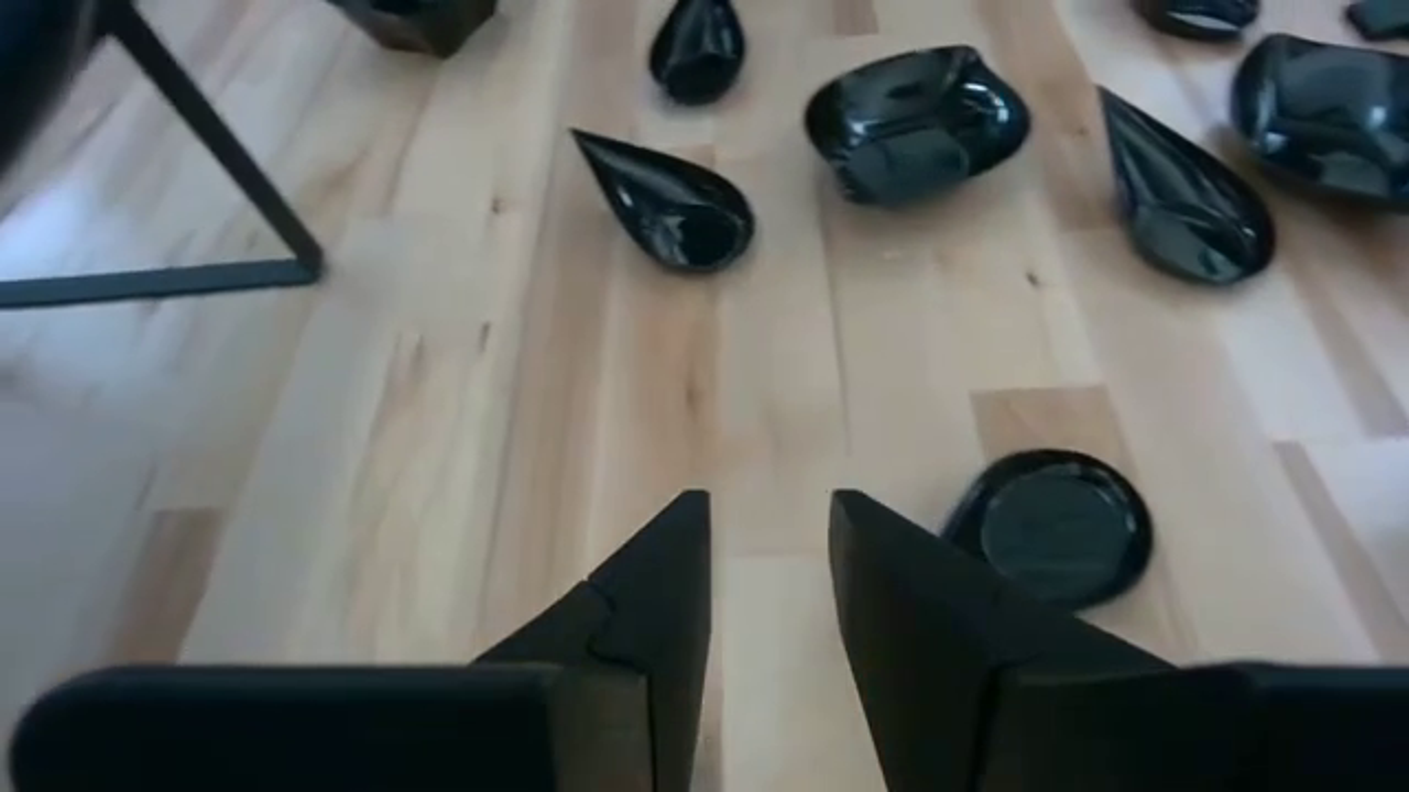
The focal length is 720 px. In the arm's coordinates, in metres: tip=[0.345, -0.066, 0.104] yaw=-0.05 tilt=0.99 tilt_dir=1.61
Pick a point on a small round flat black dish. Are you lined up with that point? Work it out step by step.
Small round flat black dish: at (1049, 529)
Spot straight below the gripper: (805, 707)
Error right in the image ≈ 0.075 m
Error up in the image ≈ 0.044 m
Image right, in the arm's axes = (cos(yaw), sin(yaw)) = (cos(-0.05), sin(-0.05)) = (0.999, -0.050)
Image up, in the arm's axes = (-sin(yaw), cos(yaw)) = (0.050, 0.999)
Move = error right · image right + error up · image up = 0.075 · (0.999, -0.050) + 0.044 · (0.050, 0.999) = (0.077, 0.040) m
Target = tip + move = (0.345, -0.066) + (0.077, 0.040) = (0.422, -0.026) m
Distance to move = √(0.077² + 0.040²) = 0.087 m
Lined up (within 0.02 m)? 0.087 ≥ 0.02, so no
